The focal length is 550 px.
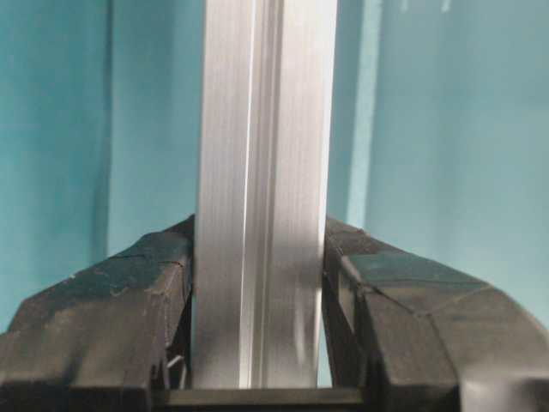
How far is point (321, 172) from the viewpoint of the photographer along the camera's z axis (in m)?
0.121

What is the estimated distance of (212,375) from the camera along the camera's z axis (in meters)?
0.125

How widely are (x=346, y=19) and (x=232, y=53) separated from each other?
0.307m

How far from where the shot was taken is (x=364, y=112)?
40.6cm

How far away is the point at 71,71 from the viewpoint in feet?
1.352

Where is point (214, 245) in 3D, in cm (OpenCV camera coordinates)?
(-1.1, 1.0, 12.2)

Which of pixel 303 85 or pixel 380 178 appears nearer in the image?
pixel 303 85

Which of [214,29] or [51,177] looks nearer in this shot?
[214,29]

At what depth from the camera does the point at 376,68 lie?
40.3 centimetres

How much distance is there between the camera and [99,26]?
40.8 centimetres

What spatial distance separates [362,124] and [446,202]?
3.39 inches

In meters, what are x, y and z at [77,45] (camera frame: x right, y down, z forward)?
(-0.141, -0.118, 0.410)

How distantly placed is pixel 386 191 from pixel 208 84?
31.2 cm

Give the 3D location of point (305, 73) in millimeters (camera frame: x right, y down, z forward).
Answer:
(9, -28, 118)

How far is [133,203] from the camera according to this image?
0.420 meters

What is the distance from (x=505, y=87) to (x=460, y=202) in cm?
9.0

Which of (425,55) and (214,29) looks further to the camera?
(425,55)

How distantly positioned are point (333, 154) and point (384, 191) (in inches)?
1.90

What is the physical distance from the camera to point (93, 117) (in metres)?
0.415

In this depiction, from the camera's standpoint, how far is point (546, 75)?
0.396 m

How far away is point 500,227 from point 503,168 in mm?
44
